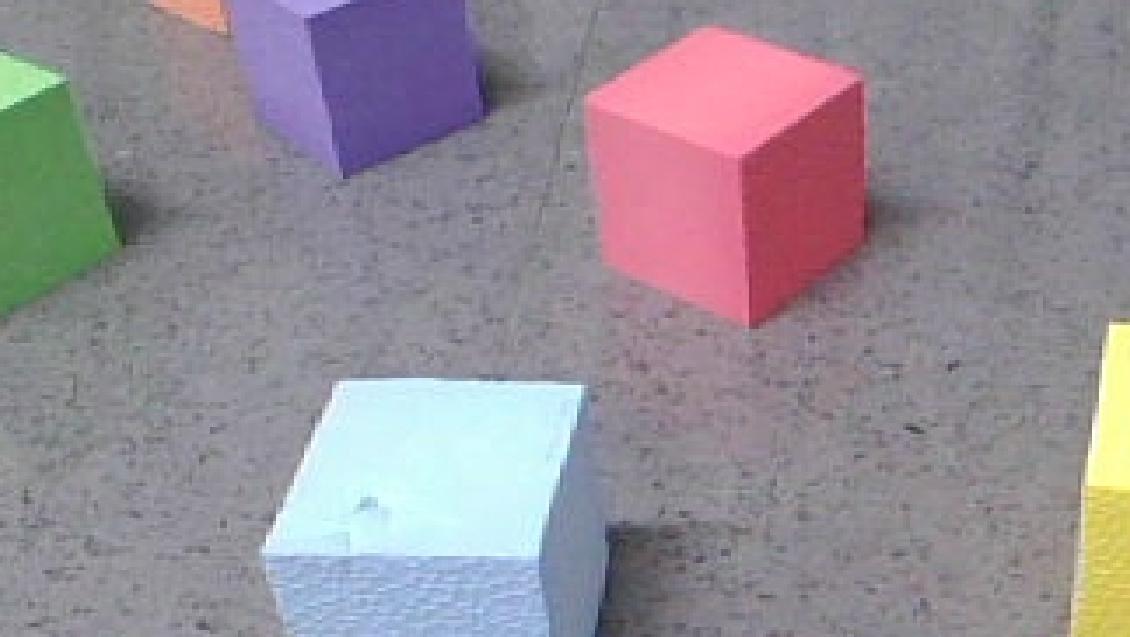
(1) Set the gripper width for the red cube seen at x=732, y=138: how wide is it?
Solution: About 82 millimetres.
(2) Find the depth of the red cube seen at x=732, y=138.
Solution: About 494 millimetres from the camera.
